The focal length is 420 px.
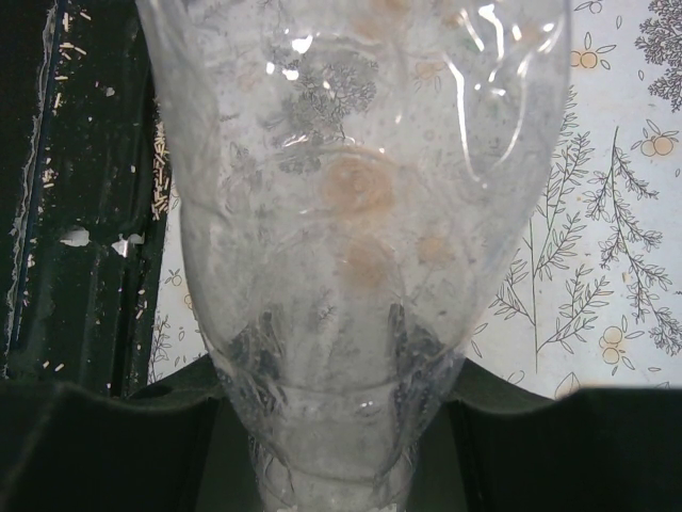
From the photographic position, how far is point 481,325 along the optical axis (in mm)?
218

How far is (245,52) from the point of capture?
246 mm

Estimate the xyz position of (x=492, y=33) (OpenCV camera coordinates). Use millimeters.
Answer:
(85, -127, 233)

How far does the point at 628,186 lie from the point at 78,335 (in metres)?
0.316

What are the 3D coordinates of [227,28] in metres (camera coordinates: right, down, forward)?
(-0.068, -0.139, 0.248)

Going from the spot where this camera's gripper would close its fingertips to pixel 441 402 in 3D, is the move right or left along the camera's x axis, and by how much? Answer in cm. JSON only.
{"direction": "right", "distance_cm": 1.8}

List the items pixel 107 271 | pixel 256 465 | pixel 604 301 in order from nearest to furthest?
1. pixel 256 465
2. pixel 604 301
3. pixel 107 271

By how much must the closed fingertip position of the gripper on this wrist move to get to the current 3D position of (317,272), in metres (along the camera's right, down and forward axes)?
(-0.012, -0.013, 0.078)

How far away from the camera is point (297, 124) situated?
0.785 ft

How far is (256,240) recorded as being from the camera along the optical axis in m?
0.232

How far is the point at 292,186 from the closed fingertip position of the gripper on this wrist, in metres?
0.108

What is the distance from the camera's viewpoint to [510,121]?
22.7 cm

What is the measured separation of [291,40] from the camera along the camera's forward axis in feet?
0.804

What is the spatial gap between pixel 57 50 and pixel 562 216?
316 millimetres

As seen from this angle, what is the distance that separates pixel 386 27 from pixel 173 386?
23.4 cm

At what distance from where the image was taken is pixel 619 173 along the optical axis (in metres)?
0.221

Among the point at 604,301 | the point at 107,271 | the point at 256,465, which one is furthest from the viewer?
the point at 107,271

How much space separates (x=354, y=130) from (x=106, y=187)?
0.152m

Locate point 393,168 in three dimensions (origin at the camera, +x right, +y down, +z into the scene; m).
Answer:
(0.029, -0.051, 0.230)

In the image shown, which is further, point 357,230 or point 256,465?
point 357,230

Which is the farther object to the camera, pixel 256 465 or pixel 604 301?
pixel 604 301

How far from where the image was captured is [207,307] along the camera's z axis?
0.763 feet

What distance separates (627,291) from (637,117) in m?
0.095

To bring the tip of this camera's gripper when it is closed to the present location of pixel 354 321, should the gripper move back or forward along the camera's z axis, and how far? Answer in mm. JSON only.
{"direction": "forward", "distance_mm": 73}

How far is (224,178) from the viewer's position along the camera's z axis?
0.238 meters

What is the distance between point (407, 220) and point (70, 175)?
7.99 inches

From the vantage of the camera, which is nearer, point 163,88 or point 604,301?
point 604,301
